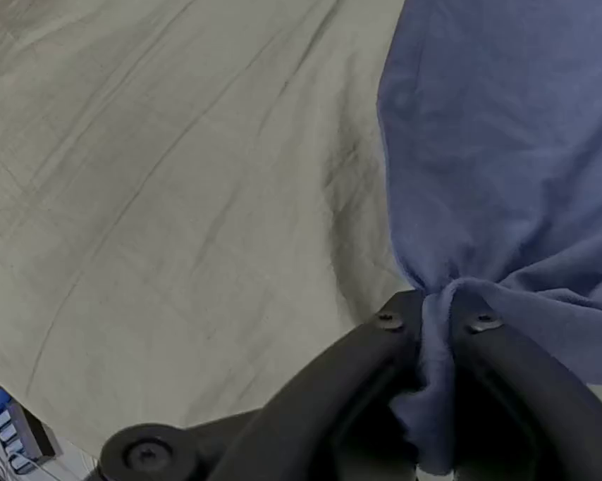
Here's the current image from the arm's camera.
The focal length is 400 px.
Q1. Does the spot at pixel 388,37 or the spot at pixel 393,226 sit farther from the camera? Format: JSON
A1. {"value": "spot at pixel 388,37"}

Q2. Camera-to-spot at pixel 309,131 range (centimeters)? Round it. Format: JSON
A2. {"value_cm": 20}

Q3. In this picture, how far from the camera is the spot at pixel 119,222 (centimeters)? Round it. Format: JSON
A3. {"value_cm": 20}

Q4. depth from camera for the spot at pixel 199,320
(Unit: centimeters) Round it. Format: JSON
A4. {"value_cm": 18}

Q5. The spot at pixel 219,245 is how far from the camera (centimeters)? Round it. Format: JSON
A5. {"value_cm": 19}

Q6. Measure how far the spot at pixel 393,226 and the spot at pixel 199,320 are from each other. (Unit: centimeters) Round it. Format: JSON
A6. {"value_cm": 10}

